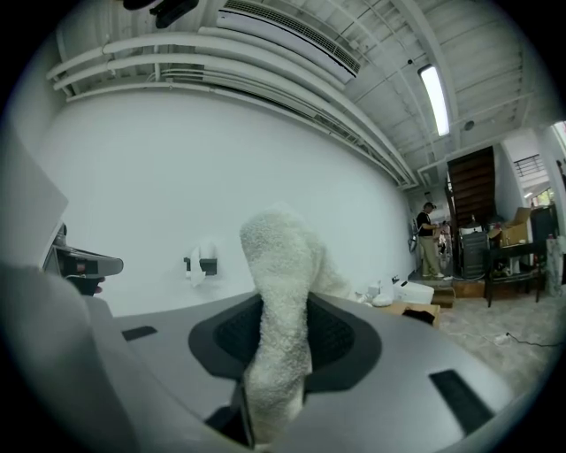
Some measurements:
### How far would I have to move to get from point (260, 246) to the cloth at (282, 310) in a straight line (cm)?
5.2 cm

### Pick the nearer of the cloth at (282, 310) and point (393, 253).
Pretty sure it's the cloth at (282, 310).

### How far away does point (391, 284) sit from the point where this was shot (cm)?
I'd estimate 122.5 cm.

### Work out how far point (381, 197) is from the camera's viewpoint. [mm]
1951 mm from the camera.

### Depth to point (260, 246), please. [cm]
Roughly 10.6 cm from the viewpoint.

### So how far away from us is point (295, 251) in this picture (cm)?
Close to 10.3 cm.

